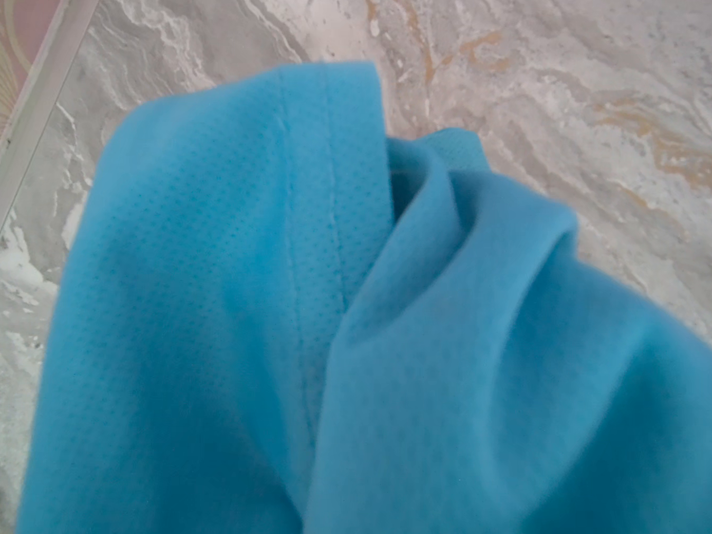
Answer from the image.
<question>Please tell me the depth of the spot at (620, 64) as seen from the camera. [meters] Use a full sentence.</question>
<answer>The z-distance from the camera to the spot at (620, 64) is 0.134m.</answer>
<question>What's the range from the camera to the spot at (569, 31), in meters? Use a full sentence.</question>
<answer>The depth of the spot at (569, 31) is 0.135m.</answer>
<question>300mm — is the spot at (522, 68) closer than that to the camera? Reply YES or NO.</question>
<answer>YES</answer>
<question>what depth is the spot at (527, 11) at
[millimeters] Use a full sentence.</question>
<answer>The spot at (527, 11) lies at roughly 136mm from the camera.</answer>
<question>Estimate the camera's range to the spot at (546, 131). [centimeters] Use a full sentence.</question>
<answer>In camera coordinates, the spot at (546, 131) has a depth of 13.2cm.</answer>
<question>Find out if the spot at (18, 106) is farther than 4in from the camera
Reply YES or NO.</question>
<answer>YES</answer>
